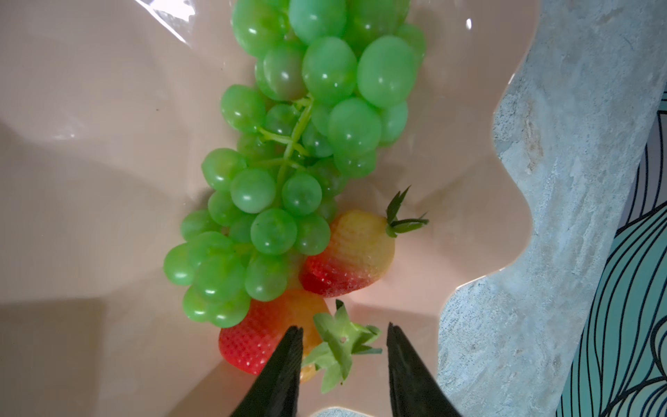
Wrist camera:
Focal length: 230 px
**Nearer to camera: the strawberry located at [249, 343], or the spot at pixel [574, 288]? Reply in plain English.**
Between the strawberry located at [249, 343] and the spot at pixel [574, 288], the one closer to the camera is the strawberry located at [249, 343].

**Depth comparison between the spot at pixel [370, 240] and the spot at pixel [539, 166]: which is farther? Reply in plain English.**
Of the spot at pixel [370, 240] and the spot at pixel [539, 166], the one with the larger depth is the spot at pixel [539, 166].

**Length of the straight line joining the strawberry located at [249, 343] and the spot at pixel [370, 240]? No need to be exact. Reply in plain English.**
The distance of the strawberry located at [249, 343] from the spot at pixel [370, 240] is about 72 millimetres.

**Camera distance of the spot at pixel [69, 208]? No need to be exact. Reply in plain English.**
The distance between the lens and the spot at pixel [69, 208] is 99 millimetres.

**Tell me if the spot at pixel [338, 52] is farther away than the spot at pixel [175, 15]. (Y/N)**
N

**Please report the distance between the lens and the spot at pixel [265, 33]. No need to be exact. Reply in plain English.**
In camera coordinates, the spot at pixel [265, 33] has a depth of 83 millimetres.

